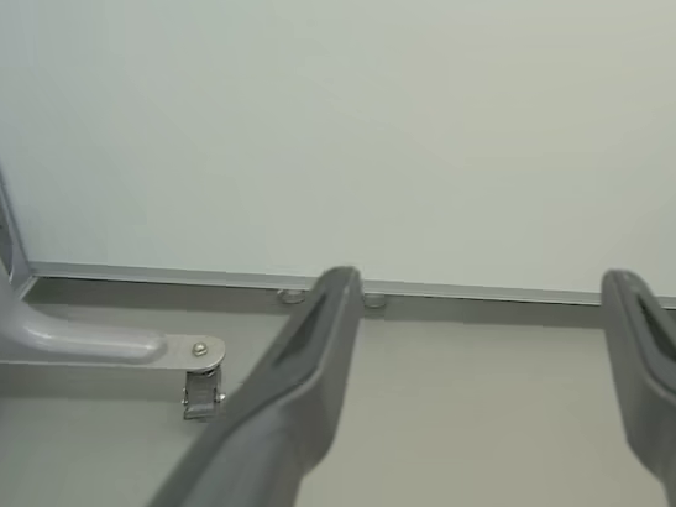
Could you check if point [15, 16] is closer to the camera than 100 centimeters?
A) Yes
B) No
A
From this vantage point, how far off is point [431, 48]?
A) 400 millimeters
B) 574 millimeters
B
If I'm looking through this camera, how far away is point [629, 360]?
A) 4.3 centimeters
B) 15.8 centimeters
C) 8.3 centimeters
C
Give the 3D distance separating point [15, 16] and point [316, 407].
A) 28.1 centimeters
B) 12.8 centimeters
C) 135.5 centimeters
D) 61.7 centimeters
D
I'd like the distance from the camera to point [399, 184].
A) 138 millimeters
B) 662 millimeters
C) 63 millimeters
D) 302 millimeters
B
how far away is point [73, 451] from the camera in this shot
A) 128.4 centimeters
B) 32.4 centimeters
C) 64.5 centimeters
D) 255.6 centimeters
C
